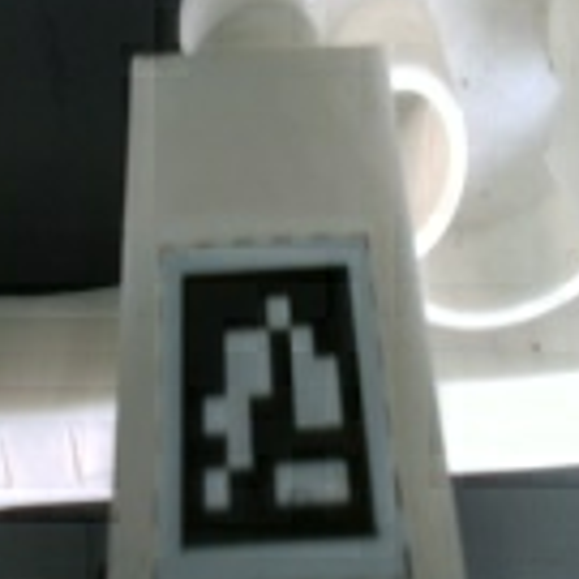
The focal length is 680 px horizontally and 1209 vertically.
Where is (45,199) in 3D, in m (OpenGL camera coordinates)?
(-0.072, 0.015, -0.195)

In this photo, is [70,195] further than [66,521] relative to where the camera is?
No

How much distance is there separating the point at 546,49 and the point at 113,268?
12.6 centimetres

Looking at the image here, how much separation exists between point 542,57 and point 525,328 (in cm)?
4.3

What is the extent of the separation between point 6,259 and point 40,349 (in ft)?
0.07

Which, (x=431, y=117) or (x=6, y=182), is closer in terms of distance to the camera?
(x=431, y=117)

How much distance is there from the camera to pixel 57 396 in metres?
0.19

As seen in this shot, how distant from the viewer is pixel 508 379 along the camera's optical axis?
7.48 inches

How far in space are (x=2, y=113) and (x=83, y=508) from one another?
0.09m

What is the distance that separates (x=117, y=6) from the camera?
175 millimetres

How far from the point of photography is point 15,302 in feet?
0.67

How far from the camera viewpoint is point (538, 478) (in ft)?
0.81

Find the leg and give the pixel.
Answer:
(272, 340)

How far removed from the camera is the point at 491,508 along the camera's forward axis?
0.825 feet

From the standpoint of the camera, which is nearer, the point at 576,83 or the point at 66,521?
the point at 576,83

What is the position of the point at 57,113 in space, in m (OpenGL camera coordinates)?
(-0.065, 0.028, -0.185)

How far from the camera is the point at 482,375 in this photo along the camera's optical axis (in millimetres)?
190

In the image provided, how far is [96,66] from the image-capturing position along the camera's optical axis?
18.1cm
